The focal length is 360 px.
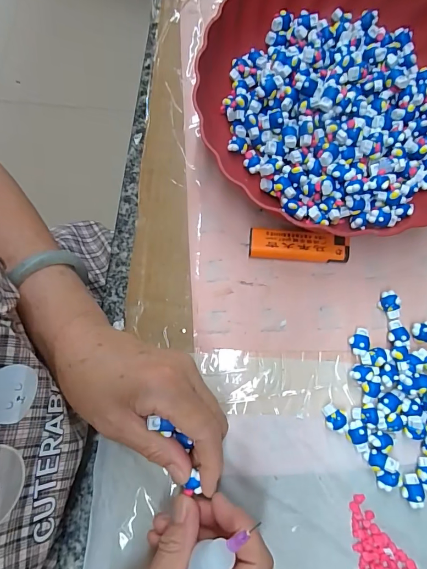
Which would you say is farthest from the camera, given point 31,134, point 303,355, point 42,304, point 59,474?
point 31,134

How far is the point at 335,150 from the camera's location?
11.47 inches

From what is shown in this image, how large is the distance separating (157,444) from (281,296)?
146mm

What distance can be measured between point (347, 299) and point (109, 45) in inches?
65.42

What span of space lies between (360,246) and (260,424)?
16.6cm

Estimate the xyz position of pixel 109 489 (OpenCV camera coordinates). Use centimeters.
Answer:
(-7.5, 15.0, 26.0)

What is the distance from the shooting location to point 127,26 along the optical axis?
144.4 cm

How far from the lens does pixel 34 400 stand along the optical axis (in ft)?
0.702

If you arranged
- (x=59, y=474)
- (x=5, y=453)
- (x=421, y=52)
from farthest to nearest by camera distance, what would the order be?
1. (x=421, y=52)
2. (x=59, y=474)
3. (x=5, y=453)

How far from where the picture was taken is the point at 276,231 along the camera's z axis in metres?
0.293

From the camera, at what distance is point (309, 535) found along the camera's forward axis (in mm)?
246

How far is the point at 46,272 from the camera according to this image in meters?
0.264

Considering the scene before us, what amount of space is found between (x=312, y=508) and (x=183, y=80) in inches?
14.95

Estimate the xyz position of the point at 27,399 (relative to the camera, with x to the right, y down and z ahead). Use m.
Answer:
(-0.106, 0.067, 0.210)

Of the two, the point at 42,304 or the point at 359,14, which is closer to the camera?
the point at 42,304

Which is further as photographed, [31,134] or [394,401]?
[31,134]

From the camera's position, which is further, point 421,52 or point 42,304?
point 421,52

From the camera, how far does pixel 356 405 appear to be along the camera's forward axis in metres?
0.268

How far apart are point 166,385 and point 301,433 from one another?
0.395 feet

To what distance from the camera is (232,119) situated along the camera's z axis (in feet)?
1.061

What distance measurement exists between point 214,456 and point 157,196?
21.6cm

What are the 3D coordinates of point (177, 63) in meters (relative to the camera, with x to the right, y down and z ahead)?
(-0.033, -0.206, 0.353)

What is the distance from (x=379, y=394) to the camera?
26.3 cm
